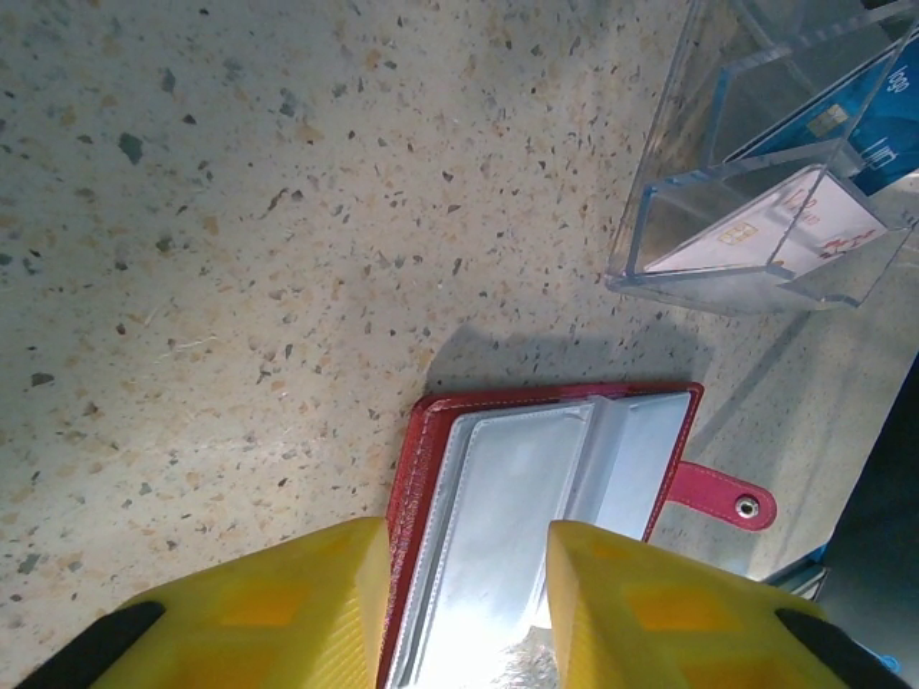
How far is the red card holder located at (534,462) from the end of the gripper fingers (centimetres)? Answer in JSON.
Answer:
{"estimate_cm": 8.2}
